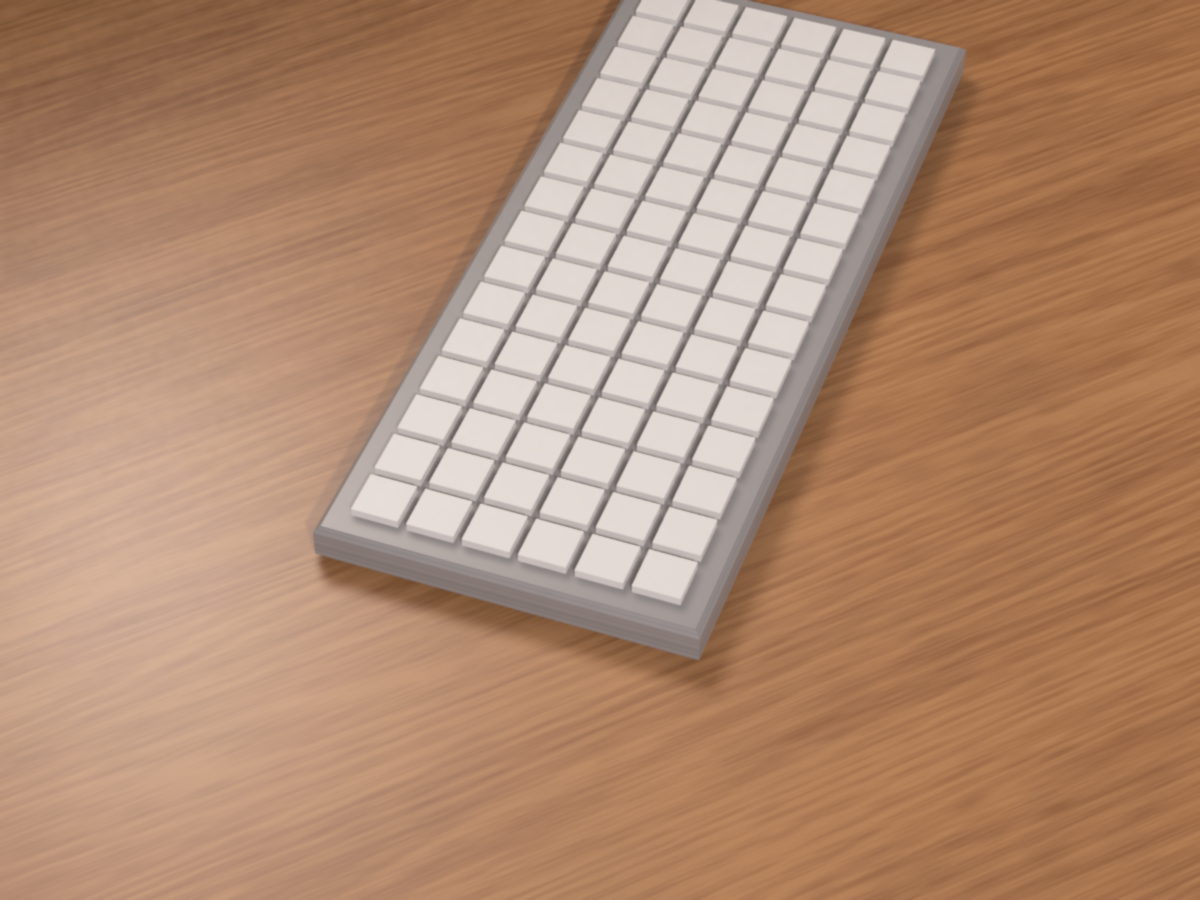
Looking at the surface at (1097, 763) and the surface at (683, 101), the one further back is the surface at (683, 101).
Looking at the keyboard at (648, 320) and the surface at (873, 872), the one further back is the keyboard at (648, 320).
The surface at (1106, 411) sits 1.041 m from the camera.
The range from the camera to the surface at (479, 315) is 1.051 m.
